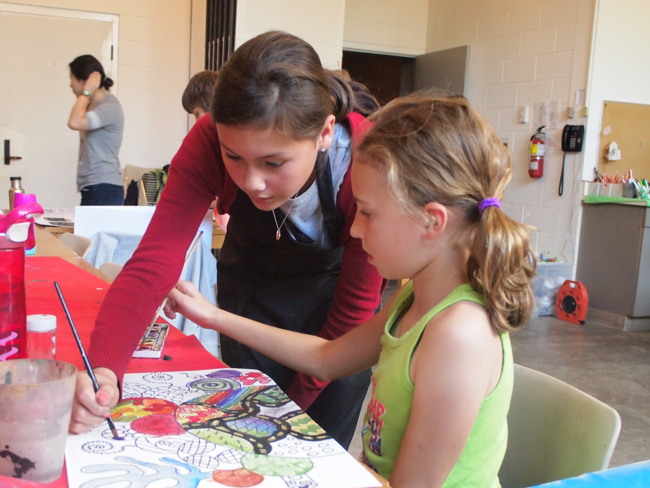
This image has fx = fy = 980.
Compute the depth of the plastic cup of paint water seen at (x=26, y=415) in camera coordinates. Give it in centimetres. 95.7
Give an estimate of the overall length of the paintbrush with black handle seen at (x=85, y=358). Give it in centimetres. 19.7
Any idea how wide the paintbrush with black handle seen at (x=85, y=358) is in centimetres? 0.6
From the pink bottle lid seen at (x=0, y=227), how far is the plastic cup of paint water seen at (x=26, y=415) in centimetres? 28.2
